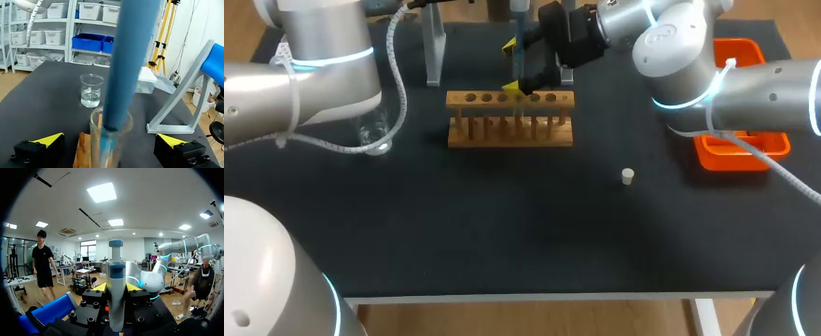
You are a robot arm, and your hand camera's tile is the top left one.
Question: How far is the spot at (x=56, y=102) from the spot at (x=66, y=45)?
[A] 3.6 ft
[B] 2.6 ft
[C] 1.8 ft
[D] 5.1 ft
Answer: [D] 5.1 ft

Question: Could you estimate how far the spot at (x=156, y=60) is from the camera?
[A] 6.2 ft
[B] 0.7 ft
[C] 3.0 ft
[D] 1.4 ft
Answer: [A] 6.2 ft

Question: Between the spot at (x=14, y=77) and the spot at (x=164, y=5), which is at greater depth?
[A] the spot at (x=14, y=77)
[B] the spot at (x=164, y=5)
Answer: [A] the spot at (x=14, y=77)

